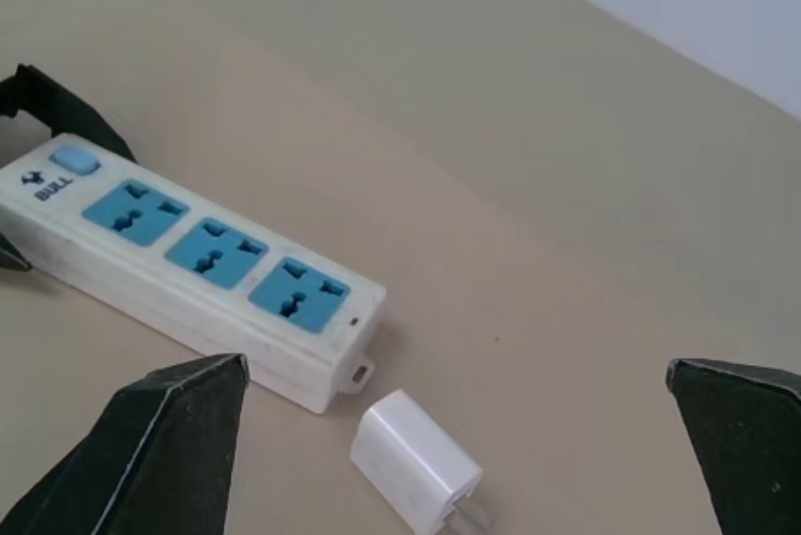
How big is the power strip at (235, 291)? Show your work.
Actual size ≈ 17.5 cm
Endpoints: (0, 171), (369, 360)
Size in pixels = √((369 − 0)² + (360 − 171)²) = 415 px
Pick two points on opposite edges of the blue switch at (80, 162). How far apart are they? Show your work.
Actual size ≈ 2.0 cm
Endpoints: (57, 150), (96, 170)
Size in pixels = √((96 − 57)² + (170 − 150)²) = 44 px
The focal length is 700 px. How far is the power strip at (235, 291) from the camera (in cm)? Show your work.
Depth = focal length × actual size ÷ size in pixels = 700 × 17.5 ÷ 415 = 29.5 cm
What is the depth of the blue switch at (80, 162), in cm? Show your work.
Depth = focal length × actual size ÷ size in pixels = 700 × 2.0 ÷ 44 = 31.8 cm
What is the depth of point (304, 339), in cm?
27.6
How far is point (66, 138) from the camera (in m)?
0.316
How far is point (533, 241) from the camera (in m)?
0.414
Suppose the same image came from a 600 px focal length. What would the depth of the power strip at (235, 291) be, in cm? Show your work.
Depth = focal length × actual size ÷ size in pixels = 600 × 17.5 ÷ 415 = 25.3 cm
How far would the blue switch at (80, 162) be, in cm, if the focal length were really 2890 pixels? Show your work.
Depth = focal length × actual size ÷ size in pixels = 2890 × 2.0 ÷ 44 = 131.4 cm
